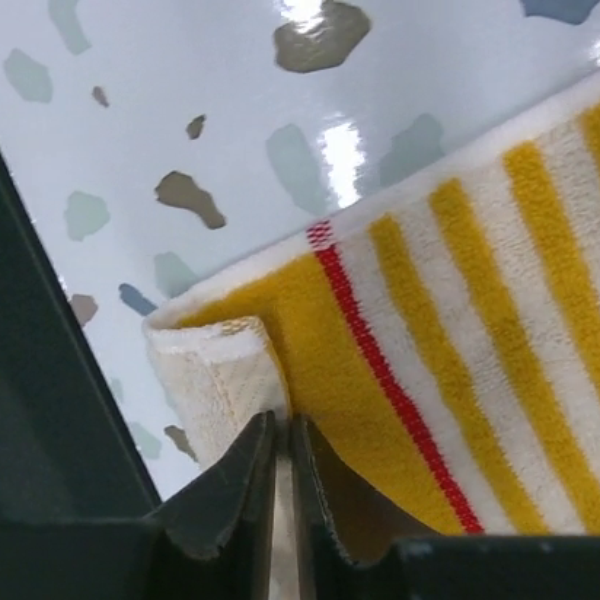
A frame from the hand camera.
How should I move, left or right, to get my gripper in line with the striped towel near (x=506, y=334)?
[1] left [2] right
2
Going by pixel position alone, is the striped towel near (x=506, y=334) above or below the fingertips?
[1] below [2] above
2
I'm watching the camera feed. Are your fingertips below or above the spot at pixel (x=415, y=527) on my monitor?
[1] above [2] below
1
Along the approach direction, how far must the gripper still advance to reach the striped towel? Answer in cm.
0.7 centimeters
